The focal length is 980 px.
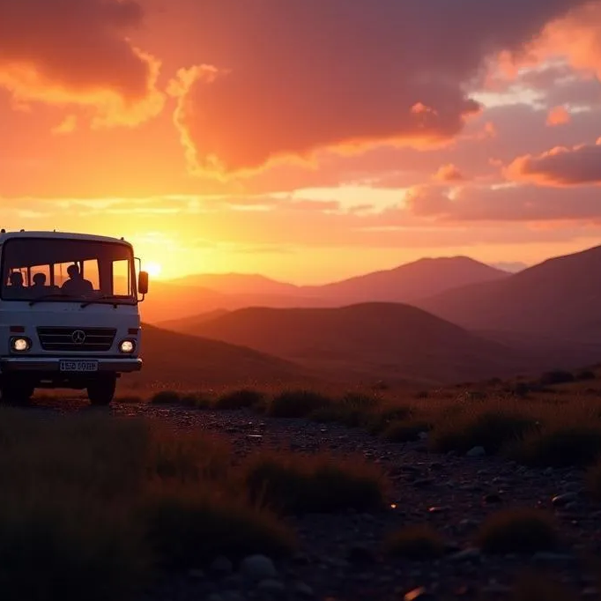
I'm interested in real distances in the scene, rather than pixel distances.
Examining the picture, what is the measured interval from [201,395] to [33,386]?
4.38m

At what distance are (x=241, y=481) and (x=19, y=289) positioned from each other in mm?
9968

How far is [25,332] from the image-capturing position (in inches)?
674

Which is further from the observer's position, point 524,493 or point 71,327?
point 71,327

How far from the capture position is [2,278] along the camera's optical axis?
17.1m

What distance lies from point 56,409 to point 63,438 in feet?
26.8

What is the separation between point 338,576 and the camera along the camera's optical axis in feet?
21.3

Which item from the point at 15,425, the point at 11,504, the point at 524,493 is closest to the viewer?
the point at 11,504

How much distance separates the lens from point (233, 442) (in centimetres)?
1309

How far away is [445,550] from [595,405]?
30.6 feet

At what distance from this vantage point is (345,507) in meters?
8.72

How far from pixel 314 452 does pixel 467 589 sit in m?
6.39

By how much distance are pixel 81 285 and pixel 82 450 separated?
30.1 ft

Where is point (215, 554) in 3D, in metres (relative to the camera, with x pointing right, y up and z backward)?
(-0.57, -1.70, -6.63)

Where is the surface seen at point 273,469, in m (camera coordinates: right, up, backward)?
(-0.24, -1.51, -8.86)

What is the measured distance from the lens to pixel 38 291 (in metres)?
17.4

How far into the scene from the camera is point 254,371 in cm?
7883

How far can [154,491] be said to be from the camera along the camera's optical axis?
7.18 m

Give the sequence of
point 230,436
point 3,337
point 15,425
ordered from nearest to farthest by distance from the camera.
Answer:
point 15,425, point 230,436, point 3,337

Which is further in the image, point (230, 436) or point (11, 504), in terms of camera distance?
point (230, 436)

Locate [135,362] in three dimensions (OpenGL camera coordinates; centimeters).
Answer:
(-308, -116, -1837)

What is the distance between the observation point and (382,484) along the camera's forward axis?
8.99 meters

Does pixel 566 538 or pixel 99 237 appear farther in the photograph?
pixel 99 237
